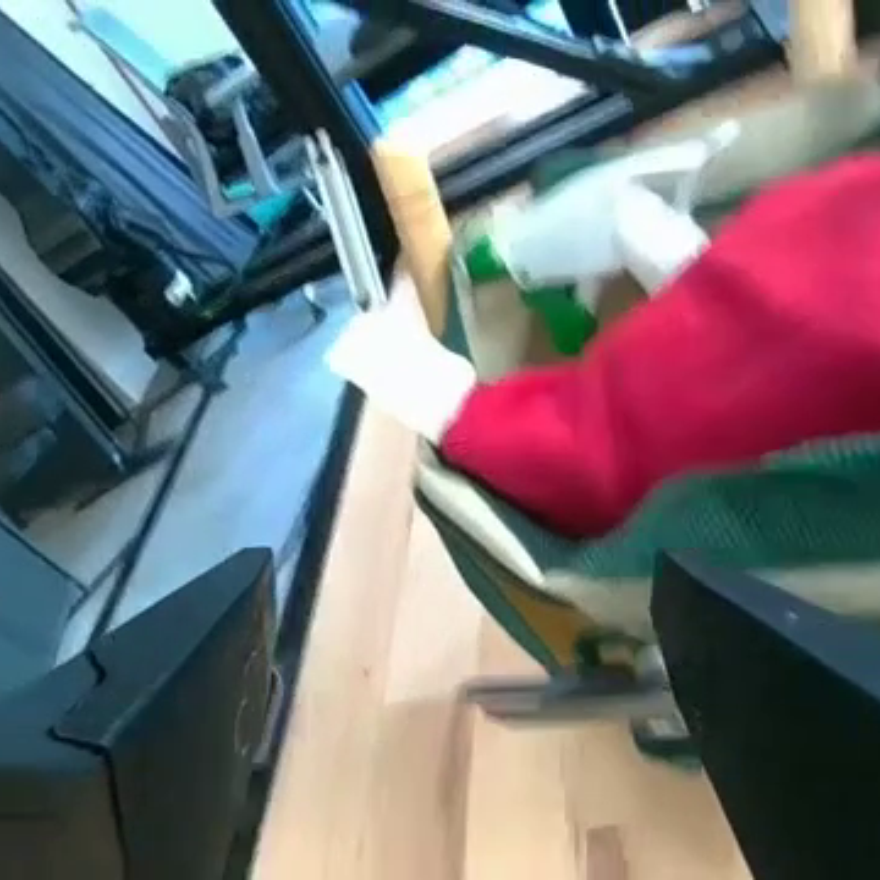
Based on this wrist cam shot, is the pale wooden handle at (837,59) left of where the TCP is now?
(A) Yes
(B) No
B
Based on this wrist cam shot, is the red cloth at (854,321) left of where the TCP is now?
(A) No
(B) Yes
A
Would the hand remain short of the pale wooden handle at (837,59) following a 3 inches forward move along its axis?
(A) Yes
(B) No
A
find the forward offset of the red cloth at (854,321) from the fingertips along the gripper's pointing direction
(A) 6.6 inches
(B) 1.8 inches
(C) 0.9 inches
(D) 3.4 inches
B
